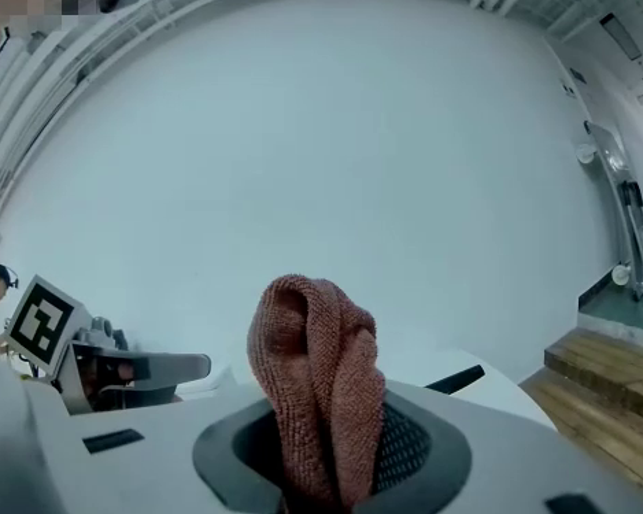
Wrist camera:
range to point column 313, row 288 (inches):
3
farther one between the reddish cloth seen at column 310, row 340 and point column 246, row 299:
point column 246, row 299
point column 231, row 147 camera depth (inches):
28
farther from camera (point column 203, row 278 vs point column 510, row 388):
point column 203, row 278
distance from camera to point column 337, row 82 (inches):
28
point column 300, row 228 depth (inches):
28
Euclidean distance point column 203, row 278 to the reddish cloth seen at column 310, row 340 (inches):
30
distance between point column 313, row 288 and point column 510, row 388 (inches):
27
